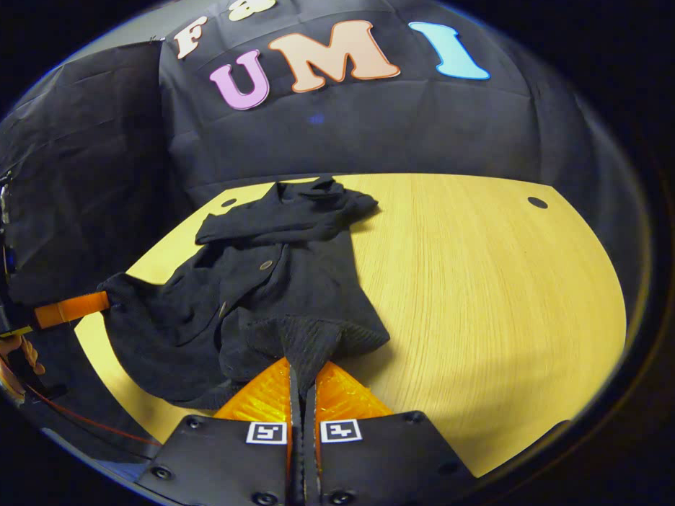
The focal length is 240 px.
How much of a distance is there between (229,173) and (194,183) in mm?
268

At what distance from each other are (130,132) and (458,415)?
1.385 metres

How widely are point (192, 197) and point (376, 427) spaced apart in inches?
52.54

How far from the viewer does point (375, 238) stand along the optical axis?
37.4 cm

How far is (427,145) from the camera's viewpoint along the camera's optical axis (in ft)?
2.025

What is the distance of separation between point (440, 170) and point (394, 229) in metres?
0.422

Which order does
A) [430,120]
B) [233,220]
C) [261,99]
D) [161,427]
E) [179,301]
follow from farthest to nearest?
[261,99], [430,120], [233,220], [179,301], [161,427]

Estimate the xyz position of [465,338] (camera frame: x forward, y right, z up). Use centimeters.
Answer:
(20.5, 13.7, -9.3)

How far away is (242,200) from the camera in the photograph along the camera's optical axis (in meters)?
0.654

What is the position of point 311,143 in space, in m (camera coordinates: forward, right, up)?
(0.752, -0.071, 0.436)

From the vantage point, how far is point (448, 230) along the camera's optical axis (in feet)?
1.185

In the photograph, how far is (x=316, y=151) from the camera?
76.3cm

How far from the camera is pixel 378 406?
8.5 cm

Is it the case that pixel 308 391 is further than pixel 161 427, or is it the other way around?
pixel 161 427

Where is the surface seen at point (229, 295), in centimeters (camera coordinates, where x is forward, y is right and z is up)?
(27.4, -13.5, -6.0)

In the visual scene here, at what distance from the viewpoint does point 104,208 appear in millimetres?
595

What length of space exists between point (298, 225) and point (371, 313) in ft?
0.684

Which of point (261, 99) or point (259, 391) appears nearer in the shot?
point (259, 391)

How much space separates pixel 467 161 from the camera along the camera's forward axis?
22.90 inches

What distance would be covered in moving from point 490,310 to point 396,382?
14.1cm

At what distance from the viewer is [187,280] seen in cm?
31.9

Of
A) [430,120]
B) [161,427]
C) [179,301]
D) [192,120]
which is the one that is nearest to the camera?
[161,427]

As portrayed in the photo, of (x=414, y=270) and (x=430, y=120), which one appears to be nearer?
(x=414, y=270)
